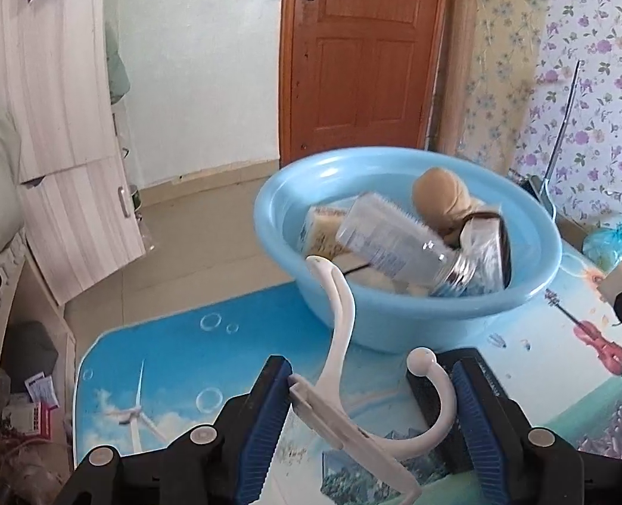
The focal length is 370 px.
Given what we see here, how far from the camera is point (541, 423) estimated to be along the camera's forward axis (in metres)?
0.208

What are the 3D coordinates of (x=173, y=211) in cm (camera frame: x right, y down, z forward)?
(-60.2, -17.9, 151.3)

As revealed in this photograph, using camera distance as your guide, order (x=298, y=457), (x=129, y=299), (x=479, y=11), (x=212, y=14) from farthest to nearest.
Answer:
(x=479, y=11), (x=212, y=14), (x=129, y=299), (x=298, y=457)

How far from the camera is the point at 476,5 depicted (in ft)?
4.664

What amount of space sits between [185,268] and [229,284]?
0.190 meters

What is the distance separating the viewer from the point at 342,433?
0.348 ft

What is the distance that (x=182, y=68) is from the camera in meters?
1.304

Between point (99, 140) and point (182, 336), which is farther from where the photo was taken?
point (99, 140)

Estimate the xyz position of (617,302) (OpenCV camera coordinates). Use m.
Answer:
(0.158, 0.025, 0.140)

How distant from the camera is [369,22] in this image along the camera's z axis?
147.2cm

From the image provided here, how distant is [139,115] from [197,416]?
1.447 m

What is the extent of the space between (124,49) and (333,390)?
1.533 metres

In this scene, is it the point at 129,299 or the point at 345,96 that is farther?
the point at 345,96

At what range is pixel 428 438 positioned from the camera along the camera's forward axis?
104 mm

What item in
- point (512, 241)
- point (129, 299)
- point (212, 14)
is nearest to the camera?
point (512, 241)

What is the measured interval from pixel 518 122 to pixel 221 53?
1.371m

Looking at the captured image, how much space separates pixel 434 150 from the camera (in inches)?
77.40

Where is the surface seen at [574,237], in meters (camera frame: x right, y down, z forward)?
(1.143, -0.079, 1.301)

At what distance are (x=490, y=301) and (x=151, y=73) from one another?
151.3cm

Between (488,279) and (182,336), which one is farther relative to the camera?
(182,336)

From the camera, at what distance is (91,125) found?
683 millimetres

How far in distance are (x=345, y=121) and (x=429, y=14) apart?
0.746 metres

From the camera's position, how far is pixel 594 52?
0.967 meters
